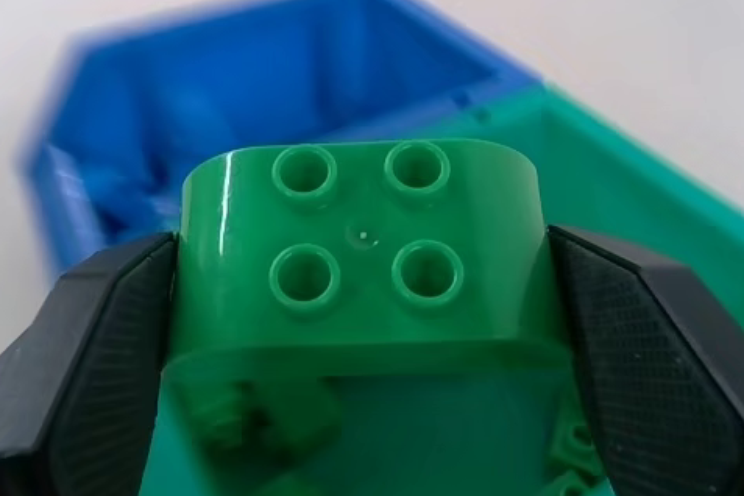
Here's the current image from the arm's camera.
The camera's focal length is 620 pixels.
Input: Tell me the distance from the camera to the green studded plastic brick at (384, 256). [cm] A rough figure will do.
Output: 9 cm
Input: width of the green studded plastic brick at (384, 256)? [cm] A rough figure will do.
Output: 3 cm
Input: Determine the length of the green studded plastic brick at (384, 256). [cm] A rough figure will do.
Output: 5 cm
